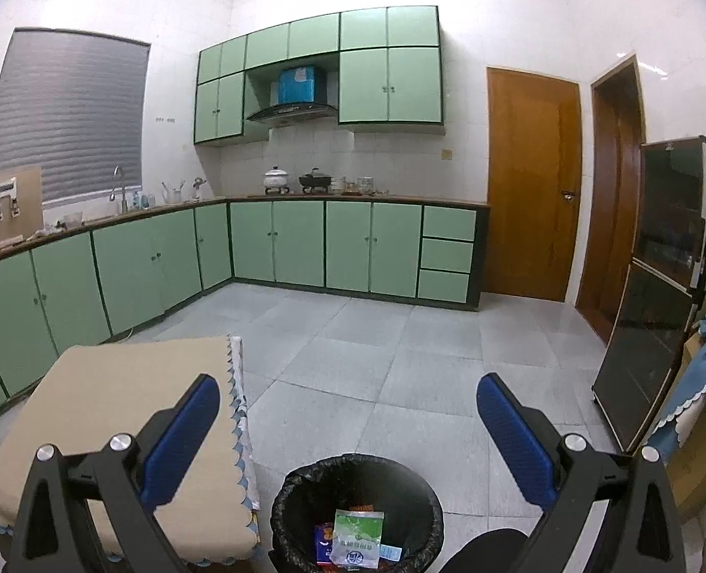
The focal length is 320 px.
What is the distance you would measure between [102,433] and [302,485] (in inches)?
16.76

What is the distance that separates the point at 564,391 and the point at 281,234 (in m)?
2.263

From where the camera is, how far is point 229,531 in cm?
28.0

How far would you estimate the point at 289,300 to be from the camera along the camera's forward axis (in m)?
2.361

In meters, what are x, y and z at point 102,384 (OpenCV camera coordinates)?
(-0.561, 0.217, 0.507)

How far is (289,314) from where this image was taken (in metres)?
2.132

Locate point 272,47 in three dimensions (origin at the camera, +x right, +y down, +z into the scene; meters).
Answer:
(-0.694, -2.095, 2.080)

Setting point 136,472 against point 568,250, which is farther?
point 568,250

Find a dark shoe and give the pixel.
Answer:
(479, 564)

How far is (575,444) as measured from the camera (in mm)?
68

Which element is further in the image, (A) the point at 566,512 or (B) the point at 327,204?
(B) the point at 327,204

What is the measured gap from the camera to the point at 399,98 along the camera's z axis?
1.976 metres

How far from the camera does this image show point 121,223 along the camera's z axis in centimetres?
153.4

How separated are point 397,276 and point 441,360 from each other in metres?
0.853

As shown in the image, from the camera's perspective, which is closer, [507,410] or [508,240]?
[507,410]

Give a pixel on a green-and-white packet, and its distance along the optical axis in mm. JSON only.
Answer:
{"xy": [358, 539], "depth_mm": 545}

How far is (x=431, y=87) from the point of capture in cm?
188.4

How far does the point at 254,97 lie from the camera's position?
2454 mm

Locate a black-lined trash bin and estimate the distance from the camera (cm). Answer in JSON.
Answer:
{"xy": [291, 523], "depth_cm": 50.3}

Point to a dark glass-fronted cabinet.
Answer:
[654, 283]

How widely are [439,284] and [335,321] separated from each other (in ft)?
2.620
